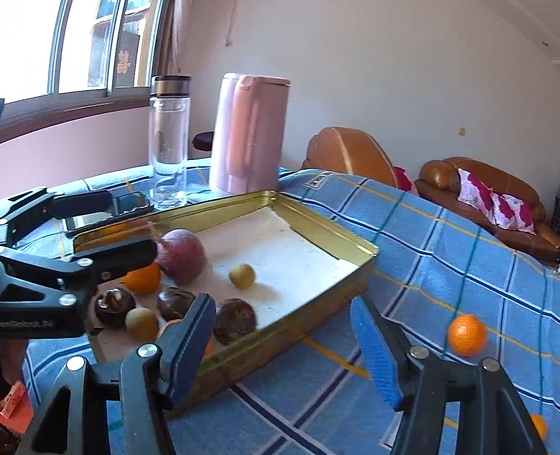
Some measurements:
**I need to know: is the spot at pixel (488, 206) over 3.3 m from the camera? Return a boolean.**
False

**I need to know: is the spot at pixel (329, 166) over 1.1 m from the camera? Return a boolean.**
True

**I need to know: is the spot at pixel (206, 73) over 4 m from the camera? Return a boolean.**
False

**I need to know: is the spot at pixel (232, 314) over 0.08 m from the camera? Return a boolean.**
True

**I need to know: is the spot at pixel (497, 158) over 5.3 m from the camera? Return a boolean.**
False

